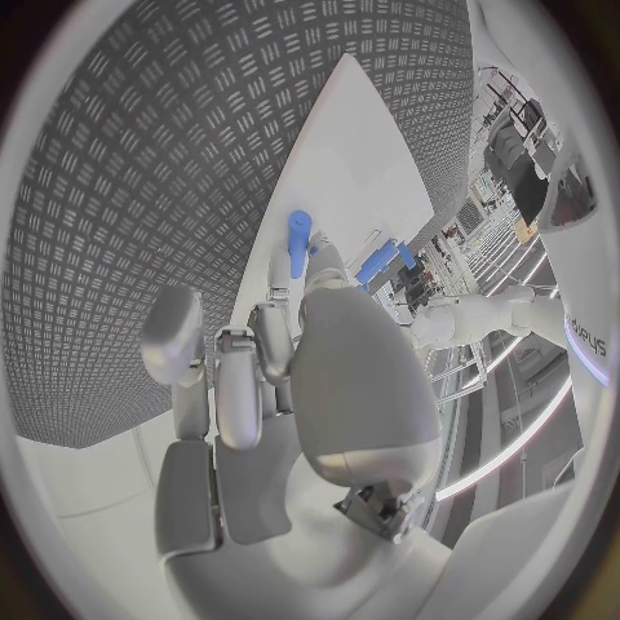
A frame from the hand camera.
What's the depth of the spot at pixel (341, 229) in this frame?
Answer: 13.7 cm
